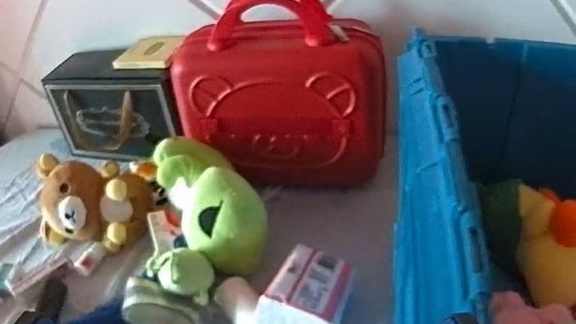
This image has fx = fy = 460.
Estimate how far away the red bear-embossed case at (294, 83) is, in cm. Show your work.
True span ≈ 28.9 cm
Opposite edges: (173, 83), (385, 83)
Span in pixels = 385 − 173 = 212 px
Distance from the camera = focal length × true span / span in pixels = 460 × 28.9 / 212 = 62.7 cm
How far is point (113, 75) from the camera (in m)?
0.723
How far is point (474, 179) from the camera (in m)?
0.491
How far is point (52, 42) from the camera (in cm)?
85.6
